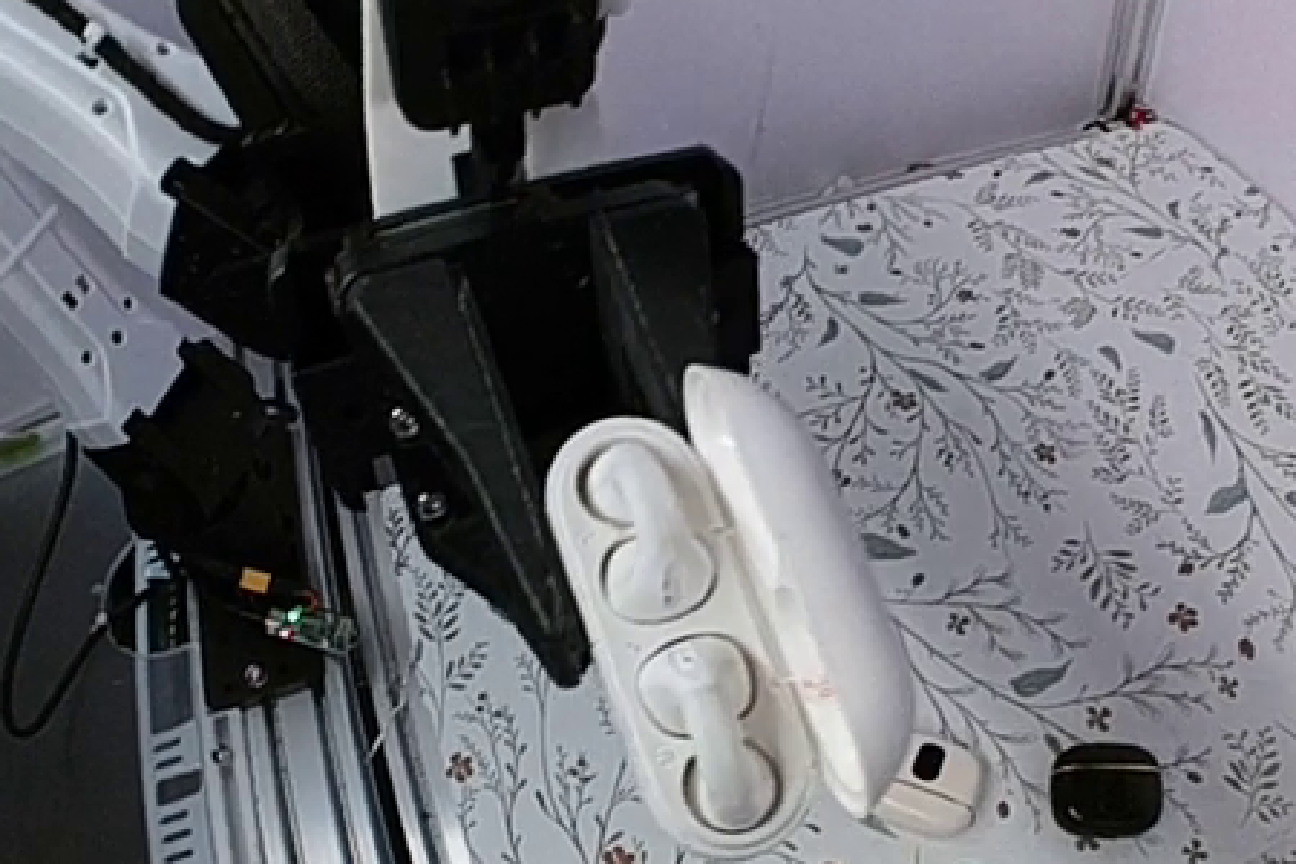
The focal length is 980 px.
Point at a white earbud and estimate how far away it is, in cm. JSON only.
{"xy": [698, 686], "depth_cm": 12.5}
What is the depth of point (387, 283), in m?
0.17
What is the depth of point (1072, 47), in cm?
77.7
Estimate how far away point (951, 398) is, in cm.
58.3
